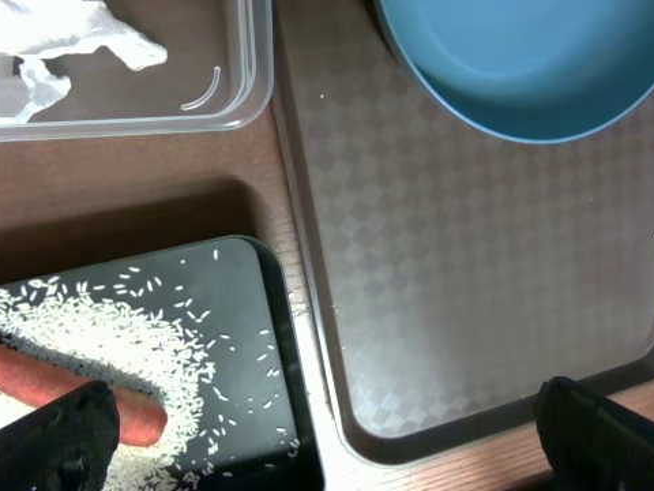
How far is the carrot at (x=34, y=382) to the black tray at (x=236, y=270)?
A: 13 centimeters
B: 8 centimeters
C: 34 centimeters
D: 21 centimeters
A
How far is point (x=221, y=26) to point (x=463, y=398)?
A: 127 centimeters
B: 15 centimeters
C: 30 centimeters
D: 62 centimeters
C
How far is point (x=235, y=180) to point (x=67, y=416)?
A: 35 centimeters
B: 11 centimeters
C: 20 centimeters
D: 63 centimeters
C
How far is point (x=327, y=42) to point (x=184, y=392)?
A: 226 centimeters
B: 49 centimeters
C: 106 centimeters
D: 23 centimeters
D
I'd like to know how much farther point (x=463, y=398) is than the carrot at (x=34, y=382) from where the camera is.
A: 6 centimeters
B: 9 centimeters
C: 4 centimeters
B
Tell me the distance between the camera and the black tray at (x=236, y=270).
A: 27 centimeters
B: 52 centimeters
A
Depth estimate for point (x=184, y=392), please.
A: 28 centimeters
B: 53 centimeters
A
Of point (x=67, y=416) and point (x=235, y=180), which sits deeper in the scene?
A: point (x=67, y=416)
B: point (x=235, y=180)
B
